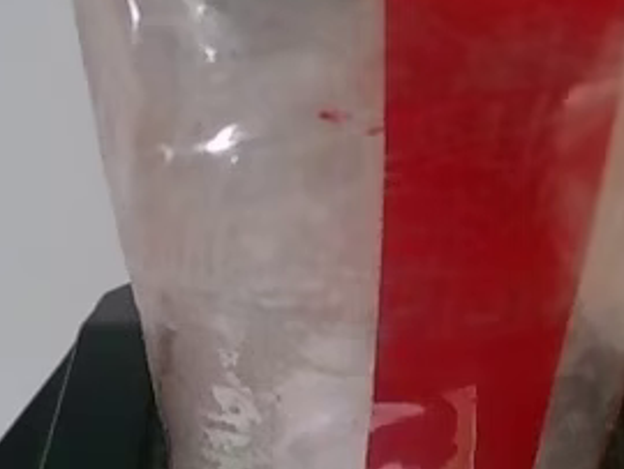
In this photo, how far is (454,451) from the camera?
0.226 feet

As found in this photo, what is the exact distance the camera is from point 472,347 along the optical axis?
6.5cm

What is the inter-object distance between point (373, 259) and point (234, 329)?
0.012 metres

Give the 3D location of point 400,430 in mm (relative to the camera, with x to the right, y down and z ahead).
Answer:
(7, 15, 68)

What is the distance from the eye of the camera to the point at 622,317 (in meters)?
0.067

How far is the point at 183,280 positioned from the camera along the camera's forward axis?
0.221 ft

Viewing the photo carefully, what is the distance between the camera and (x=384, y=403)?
67 mm

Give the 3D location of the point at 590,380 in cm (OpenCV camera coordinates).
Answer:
(2.0, 1.1, 6.8)

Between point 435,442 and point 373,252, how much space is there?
0.016 meters

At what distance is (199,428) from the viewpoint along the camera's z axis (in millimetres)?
72

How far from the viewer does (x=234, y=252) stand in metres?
0.065

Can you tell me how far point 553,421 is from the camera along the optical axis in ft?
0.225

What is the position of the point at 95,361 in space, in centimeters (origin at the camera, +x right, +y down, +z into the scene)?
(-1.7, 1.0, 7.3)

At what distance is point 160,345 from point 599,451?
3.5 centimetres

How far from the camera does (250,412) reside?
2.77 inches
